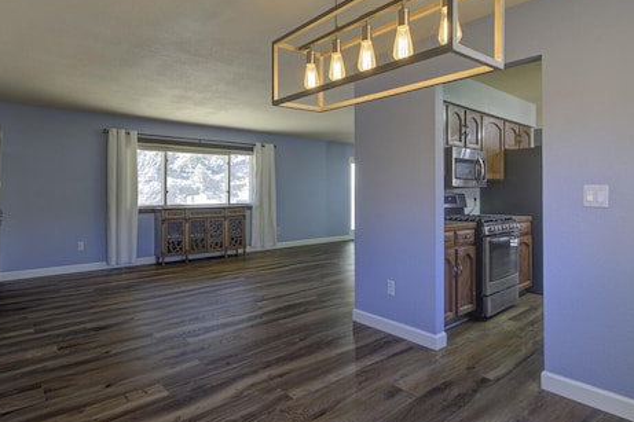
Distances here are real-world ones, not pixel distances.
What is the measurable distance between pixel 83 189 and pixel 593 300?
6076 mm

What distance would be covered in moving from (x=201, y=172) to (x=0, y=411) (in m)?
5.17

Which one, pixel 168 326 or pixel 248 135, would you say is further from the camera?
pixel 248 135

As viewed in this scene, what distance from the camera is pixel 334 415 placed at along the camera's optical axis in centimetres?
220

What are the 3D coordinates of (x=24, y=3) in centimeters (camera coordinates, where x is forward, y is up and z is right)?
(237, 128, -181)

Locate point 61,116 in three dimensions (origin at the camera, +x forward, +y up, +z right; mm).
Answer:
(5500, 1338, -3593)

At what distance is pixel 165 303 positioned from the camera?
422 centimetres

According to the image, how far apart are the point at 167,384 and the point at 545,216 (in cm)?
250

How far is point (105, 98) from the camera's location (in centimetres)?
476

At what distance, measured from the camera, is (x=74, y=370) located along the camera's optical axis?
8.80 feet

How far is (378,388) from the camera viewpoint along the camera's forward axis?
2499 millimetres

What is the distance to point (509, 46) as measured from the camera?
252 cm

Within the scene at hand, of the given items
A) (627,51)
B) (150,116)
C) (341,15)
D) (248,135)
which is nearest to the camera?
(627,51)

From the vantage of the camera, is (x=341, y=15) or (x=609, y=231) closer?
(x=609, y=231)

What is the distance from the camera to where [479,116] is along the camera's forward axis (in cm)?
415

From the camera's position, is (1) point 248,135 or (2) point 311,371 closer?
(2) point 311,371

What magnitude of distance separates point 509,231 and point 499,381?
1748mm

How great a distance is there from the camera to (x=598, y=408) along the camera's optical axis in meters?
2.27

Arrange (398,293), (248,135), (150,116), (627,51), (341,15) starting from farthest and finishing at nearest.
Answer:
(248,135)
(150,116)
(398,293)
(341,15)
(627,51)

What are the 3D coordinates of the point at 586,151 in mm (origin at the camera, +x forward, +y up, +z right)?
(2241, 331, 1485)

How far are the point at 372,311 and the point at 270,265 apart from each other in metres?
2.96

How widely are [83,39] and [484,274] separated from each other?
3794mm

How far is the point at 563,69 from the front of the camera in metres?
2.30
